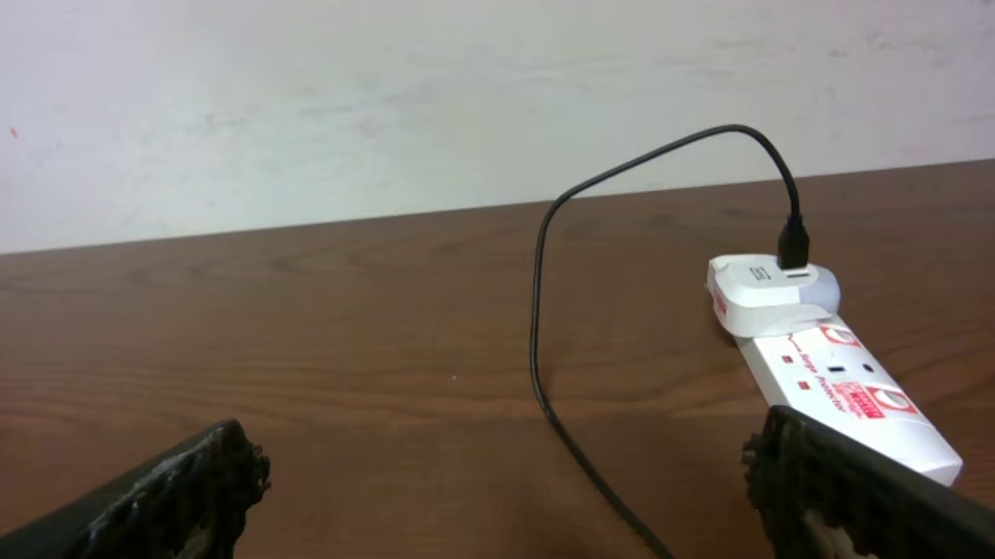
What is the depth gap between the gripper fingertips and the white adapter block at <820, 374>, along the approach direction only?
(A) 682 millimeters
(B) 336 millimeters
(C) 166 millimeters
(C) 166 millimeters

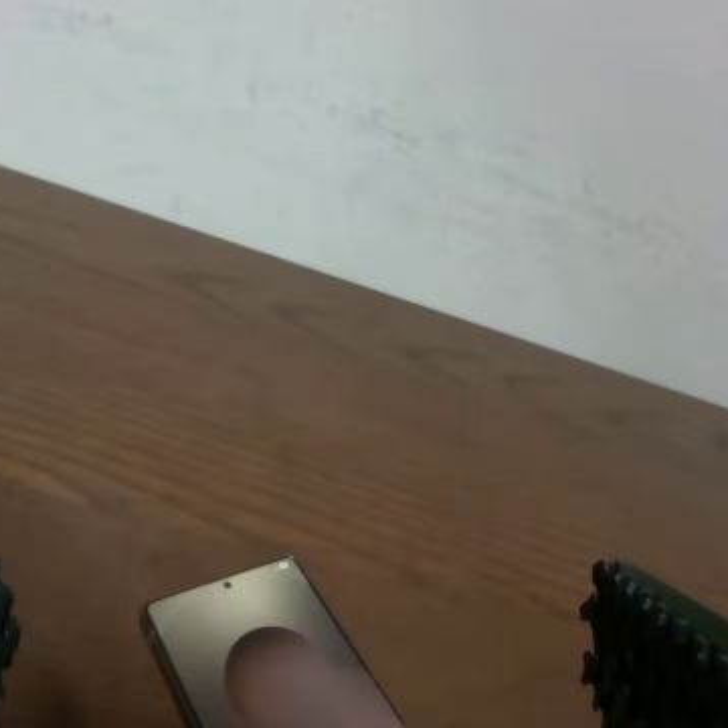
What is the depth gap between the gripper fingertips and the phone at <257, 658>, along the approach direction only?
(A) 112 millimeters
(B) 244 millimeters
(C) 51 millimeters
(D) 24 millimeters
(A) 112 millimeters

